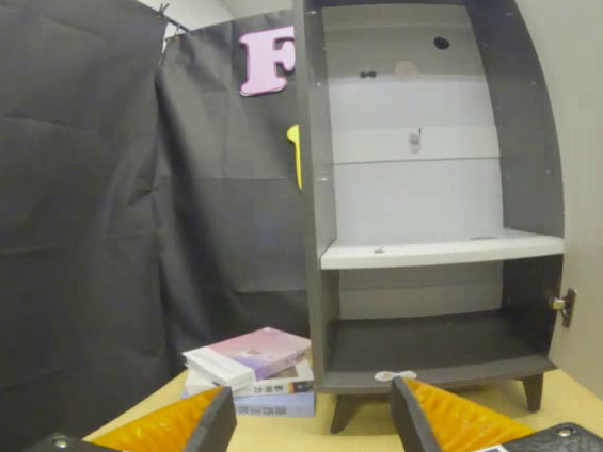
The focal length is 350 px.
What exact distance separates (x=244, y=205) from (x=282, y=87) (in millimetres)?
535

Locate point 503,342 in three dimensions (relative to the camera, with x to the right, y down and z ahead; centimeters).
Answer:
(34.6, 23.5, 48.5)

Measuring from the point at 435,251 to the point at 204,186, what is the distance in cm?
92.2

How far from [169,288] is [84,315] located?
1.170 feet

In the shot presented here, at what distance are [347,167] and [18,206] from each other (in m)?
0.858

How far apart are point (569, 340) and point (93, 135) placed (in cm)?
131.4

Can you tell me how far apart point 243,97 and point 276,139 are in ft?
0.862

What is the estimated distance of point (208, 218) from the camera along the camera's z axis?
3.792ft

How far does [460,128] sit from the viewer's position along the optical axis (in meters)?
0.674

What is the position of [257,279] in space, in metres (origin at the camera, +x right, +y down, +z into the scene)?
(-0.143, 0.202, 1.103)

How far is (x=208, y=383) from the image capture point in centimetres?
58.0

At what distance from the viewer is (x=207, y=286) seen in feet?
3.738

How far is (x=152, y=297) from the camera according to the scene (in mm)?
1102

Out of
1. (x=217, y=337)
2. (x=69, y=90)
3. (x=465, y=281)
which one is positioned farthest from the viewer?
(x=217, y=337)

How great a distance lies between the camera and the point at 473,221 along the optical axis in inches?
27.07

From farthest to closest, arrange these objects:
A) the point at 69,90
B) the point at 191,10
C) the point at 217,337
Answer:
the point at 191,10 > the point at 217,337 > the point at 69,90

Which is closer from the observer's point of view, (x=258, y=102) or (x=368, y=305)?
(x=368, y=305)

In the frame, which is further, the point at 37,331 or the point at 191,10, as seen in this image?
the point at 191,10

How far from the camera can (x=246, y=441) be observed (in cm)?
46.4

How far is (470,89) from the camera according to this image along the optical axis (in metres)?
0.660

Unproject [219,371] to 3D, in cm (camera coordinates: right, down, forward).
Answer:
(-15.4, 31.5, 58.0)

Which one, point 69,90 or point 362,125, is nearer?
point 362,125

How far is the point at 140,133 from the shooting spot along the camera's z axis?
1.157 meters
